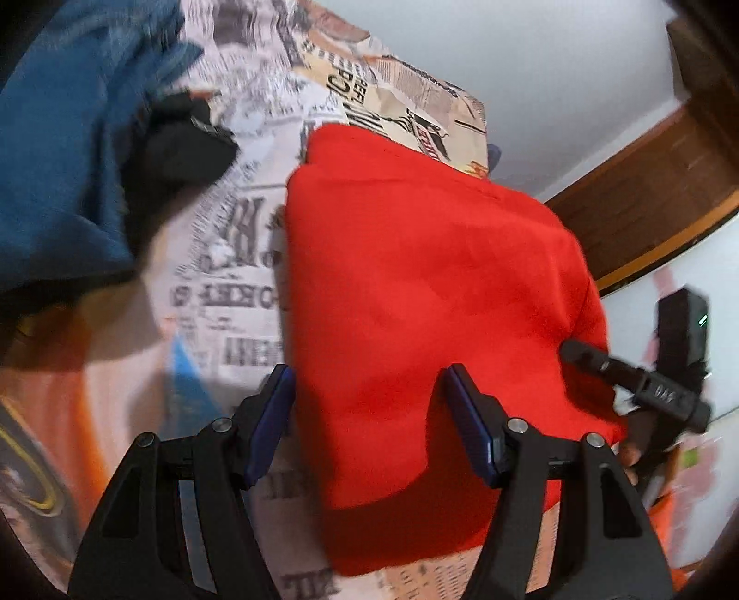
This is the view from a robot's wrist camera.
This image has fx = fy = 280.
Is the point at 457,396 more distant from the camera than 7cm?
yes
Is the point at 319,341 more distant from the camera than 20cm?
no
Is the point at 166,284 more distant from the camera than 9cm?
yes
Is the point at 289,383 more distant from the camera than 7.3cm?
yes
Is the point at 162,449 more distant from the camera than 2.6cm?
yes
